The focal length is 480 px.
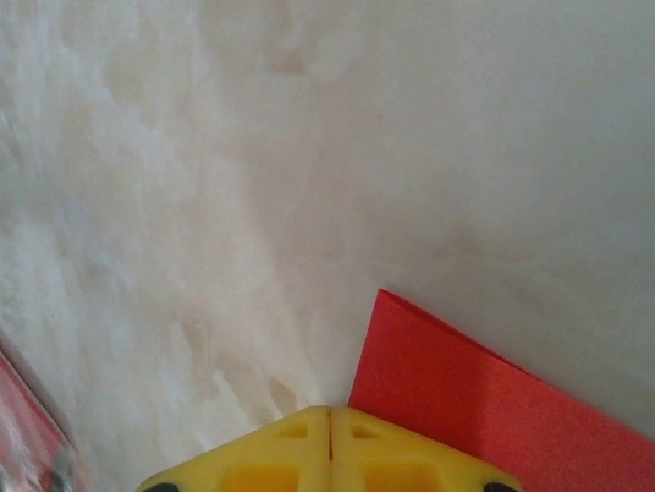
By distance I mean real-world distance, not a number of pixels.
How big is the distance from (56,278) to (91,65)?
96 millimetres

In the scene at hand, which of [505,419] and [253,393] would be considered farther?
[253,393]

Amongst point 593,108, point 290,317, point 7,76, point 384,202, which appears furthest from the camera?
point 7,76

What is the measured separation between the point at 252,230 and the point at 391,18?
0.170ft

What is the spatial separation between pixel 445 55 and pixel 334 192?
0.099ft

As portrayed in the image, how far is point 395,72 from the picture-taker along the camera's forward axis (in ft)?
0.25

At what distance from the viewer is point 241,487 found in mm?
71

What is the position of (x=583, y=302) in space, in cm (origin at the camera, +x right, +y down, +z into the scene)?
(3.3, 0.7, 6.1)

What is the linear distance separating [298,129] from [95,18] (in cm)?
9.4

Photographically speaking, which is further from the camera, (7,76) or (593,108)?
(7,76)

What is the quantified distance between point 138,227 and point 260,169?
6.0cm

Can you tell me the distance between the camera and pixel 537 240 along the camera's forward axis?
64 millimetres

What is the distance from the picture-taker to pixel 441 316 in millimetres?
76

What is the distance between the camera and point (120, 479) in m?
0.18

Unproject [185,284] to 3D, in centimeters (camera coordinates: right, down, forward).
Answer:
(-3.8, 1.0, 12.9)

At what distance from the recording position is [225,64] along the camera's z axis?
0.10 meters

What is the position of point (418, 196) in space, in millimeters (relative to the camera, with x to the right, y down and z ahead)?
(14, -8, 76)

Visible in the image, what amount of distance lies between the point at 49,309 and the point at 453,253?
0.668ft

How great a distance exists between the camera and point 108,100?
5.71 inches

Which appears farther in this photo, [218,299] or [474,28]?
[218,299]

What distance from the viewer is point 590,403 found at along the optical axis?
0.06 m

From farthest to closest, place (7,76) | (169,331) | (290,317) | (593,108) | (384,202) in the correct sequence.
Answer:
1. (7,76)
2. (169,331)
3. (290,317)
4. (384,202)
5. (593,108)

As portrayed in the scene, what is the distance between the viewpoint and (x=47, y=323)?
0.22 meters
